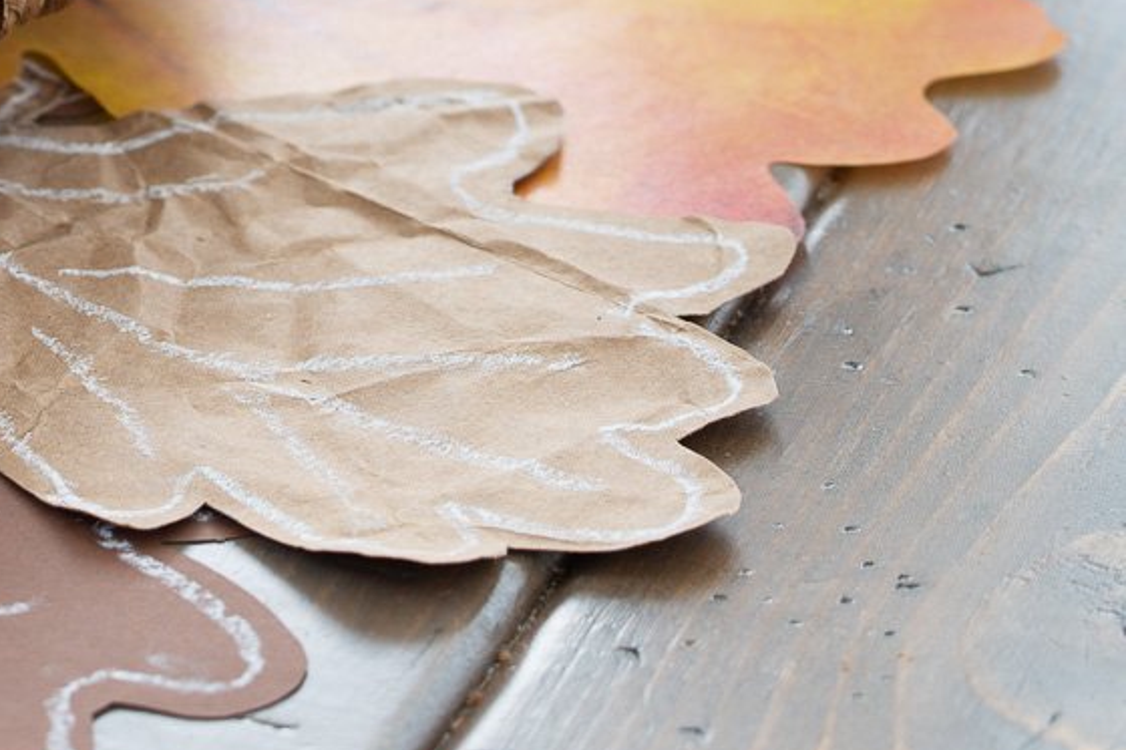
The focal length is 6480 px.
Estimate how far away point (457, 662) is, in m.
0.661
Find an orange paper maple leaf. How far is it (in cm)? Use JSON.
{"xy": [570, 5], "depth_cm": 75.5}
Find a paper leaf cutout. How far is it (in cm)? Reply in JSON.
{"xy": [274, 320], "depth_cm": 69.9}
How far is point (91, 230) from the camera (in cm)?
71.1
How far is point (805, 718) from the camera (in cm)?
65.4
